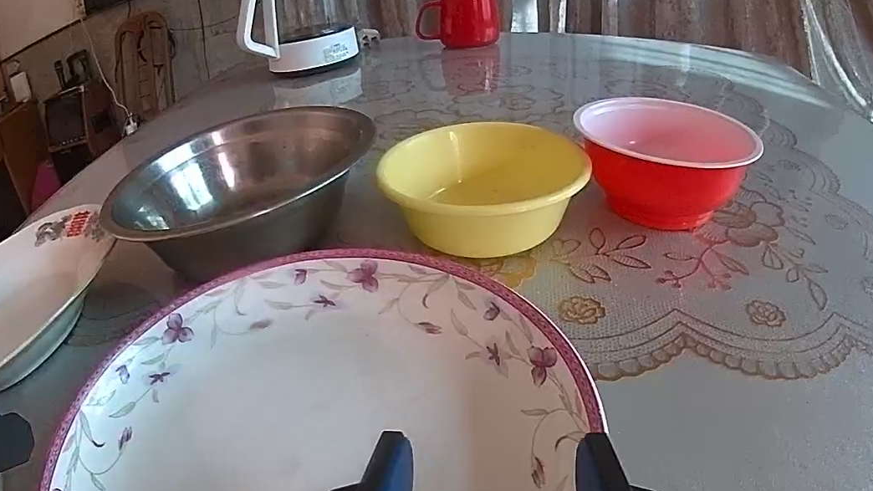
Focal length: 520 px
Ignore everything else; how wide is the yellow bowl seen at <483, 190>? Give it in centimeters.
9.5 cm
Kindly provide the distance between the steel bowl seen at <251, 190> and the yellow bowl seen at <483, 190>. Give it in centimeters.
16.0 cm
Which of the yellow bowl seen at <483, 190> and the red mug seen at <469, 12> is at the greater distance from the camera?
the red mug
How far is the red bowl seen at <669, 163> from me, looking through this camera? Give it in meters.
0.240 m
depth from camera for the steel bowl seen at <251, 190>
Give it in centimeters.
31.8 cm
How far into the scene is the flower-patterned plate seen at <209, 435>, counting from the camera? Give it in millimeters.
172 mm
